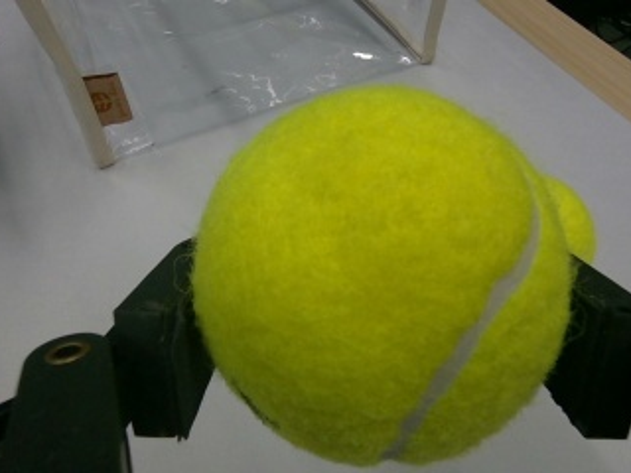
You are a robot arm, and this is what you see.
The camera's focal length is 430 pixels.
[request] Tell me which of pixel (60, 215) and the held ball seen at (385, 274) is more distant from the lens.
[reply] Pixel (60, 215) is further away.
[request] What's the distance to pixel (614, 353) from the camera position, in cm?
[reply] 7cm or so.
[request] Estimate the true distance between pixel (417, 30) and the held ball seen at (385, 274). Use cm.
[reply] Roughly 34cm.
[request] Is pixel (417, 30) or is pixel (70, 251) the farther one from the camera?
[reply] My answer is pixel (417, 30).
[request] Please estimate how far pixel (85, 142) lies from pixel (70, 251). Use cm.
[reply] Roughly 6cm.
